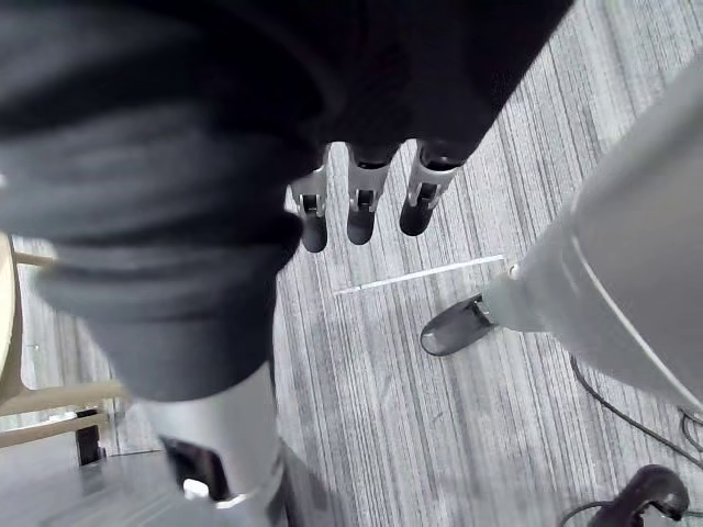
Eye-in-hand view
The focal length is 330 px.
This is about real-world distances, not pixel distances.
From the point at column 489, row 88 to the point at column 31, row 391 it is 59.2 cm.
Comparing the point at column 613, row 304 and the point at column 31, row 391, the smaller distance from the camera belongs to the point at column 613, row 304.
The camera is separated from the point at column 414, row 265 by 59.0 cm.
Along the camera's viewing axis, the point at column 489, row 88 is 7.3 cm out.
Between the point at column 586, row 317 and the point at column 589, row 79, the one that comes first in depth is the point at column 586, row 317.
